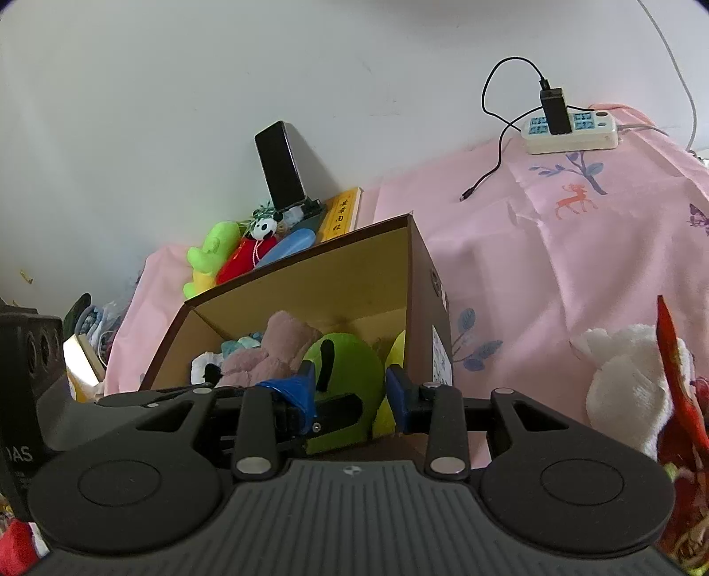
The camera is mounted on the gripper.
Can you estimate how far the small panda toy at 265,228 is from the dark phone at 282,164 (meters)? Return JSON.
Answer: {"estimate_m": 0.124}
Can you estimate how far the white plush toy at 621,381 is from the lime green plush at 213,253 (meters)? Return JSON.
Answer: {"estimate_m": 0.664}
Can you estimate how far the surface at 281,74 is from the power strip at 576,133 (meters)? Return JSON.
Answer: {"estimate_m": 0.498}
